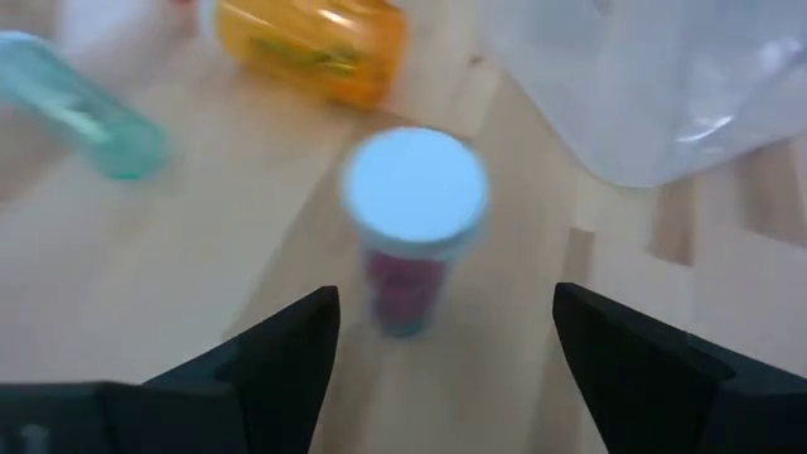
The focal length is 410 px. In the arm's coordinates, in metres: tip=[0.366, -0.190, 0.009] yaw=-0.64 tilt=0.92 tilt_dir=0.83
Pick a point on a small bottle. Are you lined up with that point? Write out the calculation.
Small bottle: pixel (325, 43)
Where the gripper would land if lowered straight down: (445, 302)
Gap right in the picture ~ -0.040 m
Gap up in the picture ~ 0.090 m
Picture right, in the arm's axes = (cos(yaw), sin(yaw)) = (cos(-0.64), sin(-0.64)) = (0.802, -0.597)
Picture up, in the arm's axes = (-sin(yaw), cos(yaw)) = (0.597, 0.802)
Move = gap right * picture right + gap up * picture up = -0.040 * (0.802, -0.597) + 0.090 * (0.597, 0.802) = (0.022, 0.096) m
Goal = tip + move = (0.366, -0.190) + (0.022, 0.096) = (0.388, -0.094) m
Distance to move = sqrt(0.022**2 + 0.096**2) = 0.098 m
Lined up (within 0.02 m)? 0.098 >= 0.02, so no
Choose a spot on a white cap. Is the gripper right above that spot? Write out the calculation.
White cap: pixel (412, 177)
Where the gripper would land if lowered straight down: (445, 302)
Gap right in the picture ~ -0.014 m
Gap up in the picture ~ 0.006 m
Picture right, in the arm's axes = (cos(yaw), sin(yaw)) = (cos(-0.64), sin(-0.64)) = (0.802, -0.597)
Picture up, in the arm's axes = (-sin(yaw), cos(yaw)) = (0.597, 0.802)
Move = gap right * picture right + gap up * picture up = -0.014 * (0.802, -0.597) + 0.006 * (0.597, 0.802) = (-0.008, 0.013) m
Goal = tip + move = (0.366, -0.190) + (-0.008, 0.013) = (0.358, -0.177) m
Distance to move = sqrt((-0.008)**2 + 0.013**2) = 0.015 m
Lined up (within 0.02 m)? 0.015 < 0.02, so yes
